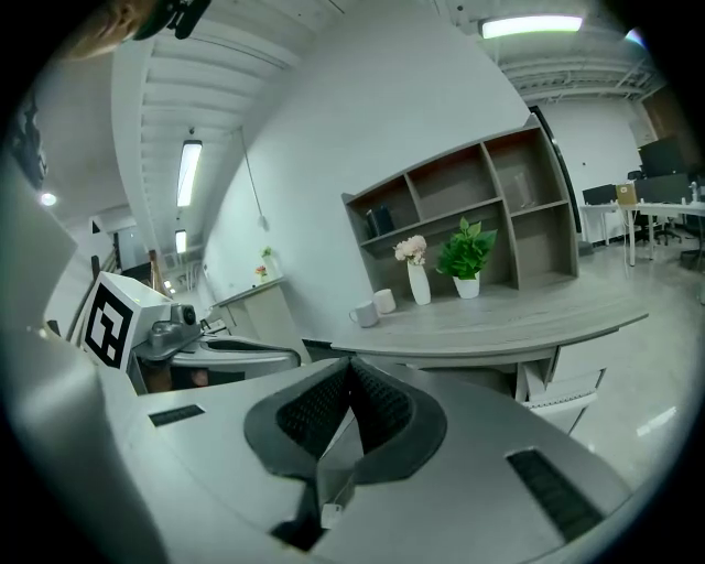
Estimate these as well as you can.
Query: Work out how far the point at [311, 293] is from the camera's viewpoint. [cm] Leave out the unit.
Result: 132.0
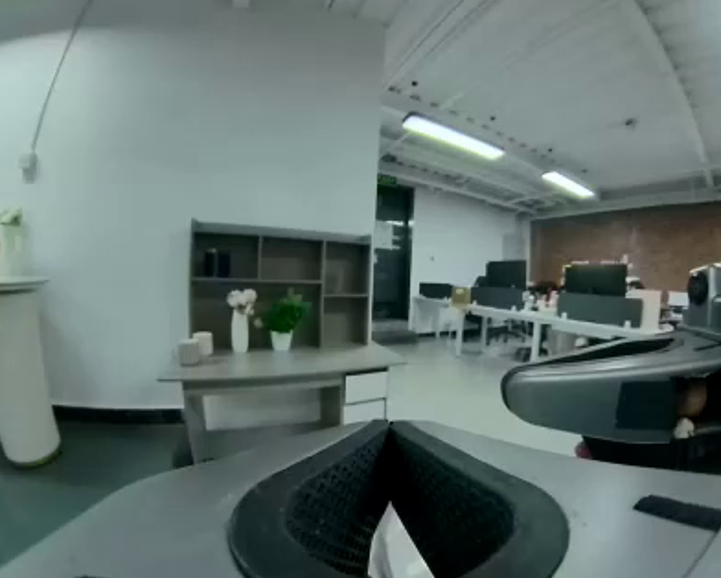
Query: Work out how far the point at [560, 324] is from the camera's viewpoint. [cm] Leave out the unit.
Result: 230.9
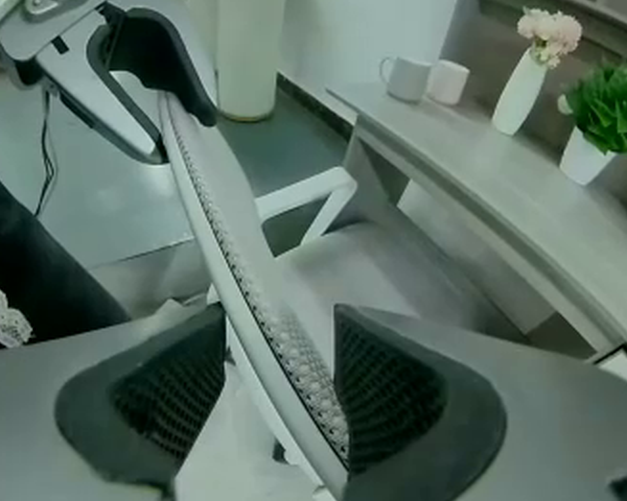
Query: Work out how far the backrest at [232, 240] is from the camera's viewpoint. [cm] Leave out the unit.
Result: 12.1
